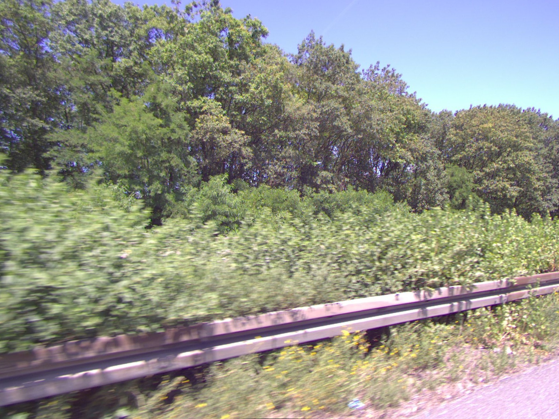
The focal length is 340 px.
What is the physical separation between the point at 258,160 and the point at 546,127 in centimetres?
5516

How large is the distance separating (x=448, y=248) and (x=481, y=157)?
61687mm

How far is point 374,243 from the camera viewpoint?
12.5 ft

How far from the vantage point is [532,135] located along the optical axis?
2230 inches

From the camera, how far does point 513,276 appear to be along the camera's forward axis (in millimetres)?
4517

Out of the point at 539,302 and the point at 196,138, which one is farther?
the point at 196,138

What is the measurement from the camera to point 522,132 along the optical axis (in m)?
52.2

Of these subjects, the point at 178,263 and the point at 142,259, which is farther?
the point at 178,263

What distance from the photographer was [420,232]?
13.6 ft

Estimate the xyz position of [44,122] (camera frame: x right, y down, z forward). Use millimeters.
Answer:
(-22384, -7997, 32744)

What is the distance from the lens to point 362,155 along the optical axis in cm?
4525

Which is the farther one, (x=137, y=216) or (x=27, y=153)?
(x=27, y=153)

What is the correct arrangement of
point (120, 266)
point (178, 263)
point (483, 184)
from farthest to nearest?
point (483, 184) > point (178, 263) > point (120, 266)

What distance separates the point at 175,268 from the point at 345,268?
164 centimetres

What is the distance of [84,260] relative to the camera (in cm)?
228

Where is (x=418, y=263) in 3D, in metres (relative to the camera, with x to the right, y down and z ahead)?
(1.37, 0.52, 3.40)

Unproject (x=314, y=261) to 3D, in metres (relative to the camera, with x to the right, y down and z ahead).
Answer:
(0.34, 0.48, 3.35)

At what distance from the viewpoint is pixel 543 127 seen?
206ft

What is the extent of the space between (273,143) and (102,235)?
38293 mm

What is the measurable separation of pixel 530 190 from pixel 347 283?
6323 cm

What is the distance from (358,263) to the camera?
154 inches

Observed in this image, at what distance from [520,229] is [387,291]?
12.9ft

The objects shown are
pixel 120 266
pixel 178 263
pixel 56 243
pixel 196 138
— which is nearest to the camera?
pixel 56 243
